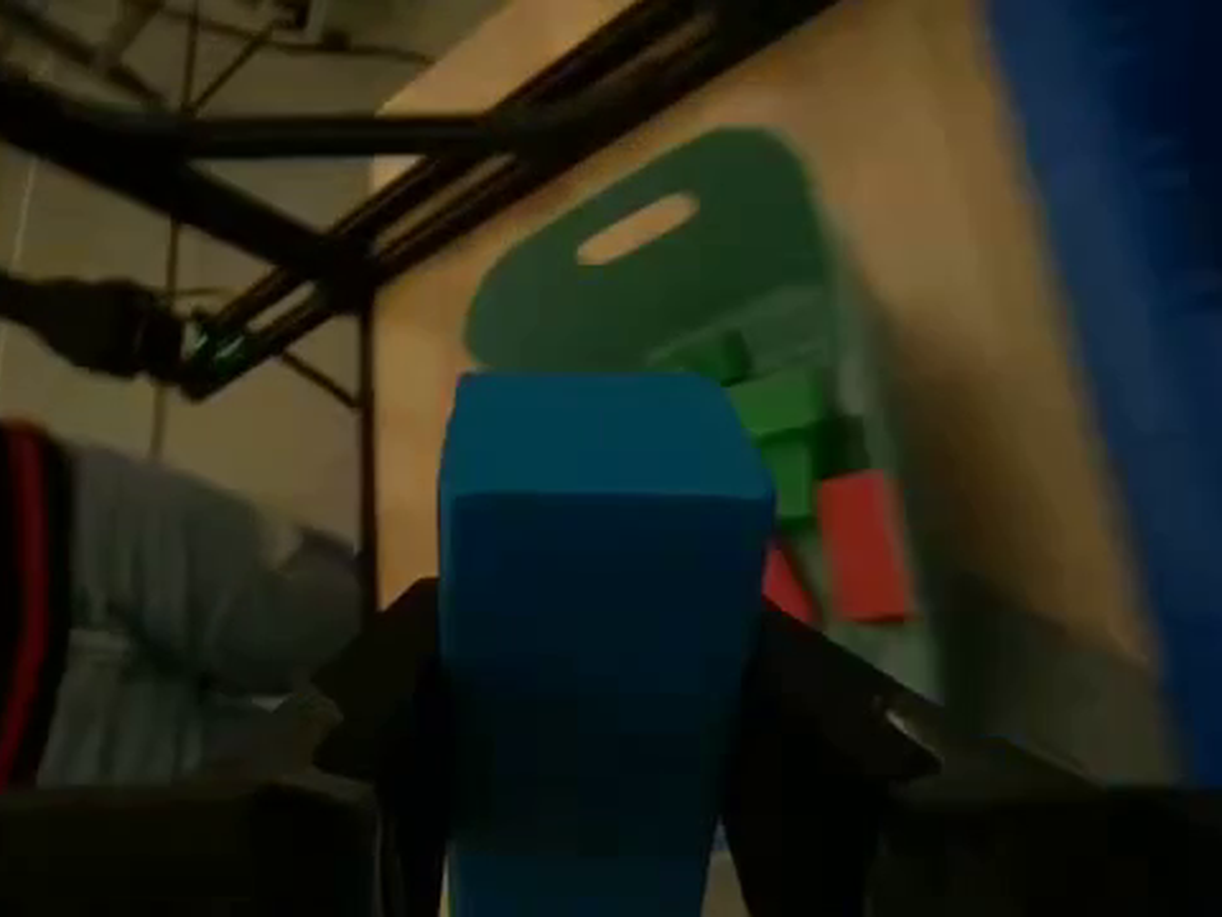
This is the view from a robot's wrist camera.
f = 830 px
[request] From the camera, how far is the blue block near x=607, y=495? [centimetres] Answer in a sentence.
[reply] From where the picture was taken, the blue block near x=607, y=495 is about 7.2 centimetres away.
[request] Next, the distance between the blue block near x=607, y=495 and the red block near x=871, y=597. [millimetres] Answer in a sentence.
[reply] Measured in 3D, the distance from the blue block near x=607, y=495 to the red block near x=871, y=597 is 301 millimetres.
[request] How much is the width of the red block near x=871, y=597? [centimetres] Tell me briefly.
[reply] The red block near x=871, y=597 has a width of 2.9 centimetres.
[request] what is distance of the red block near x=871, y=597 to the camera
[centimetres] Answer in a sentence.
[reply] The distance from the camera to the red block near x=871, y=597 is 33.3 centimetres.
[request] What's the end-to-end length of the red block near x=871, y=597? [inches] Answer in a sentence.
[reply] Judging from the image, the red block near x=871, y=597 is about 2.4 inches long.
